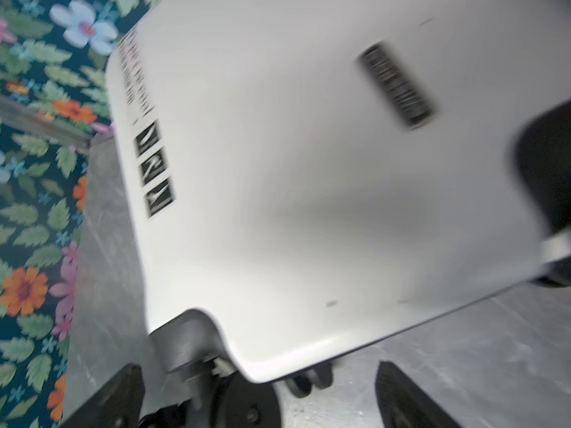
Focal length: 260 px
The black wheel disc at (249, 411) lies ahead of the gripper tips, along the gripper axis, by 0.05 m.
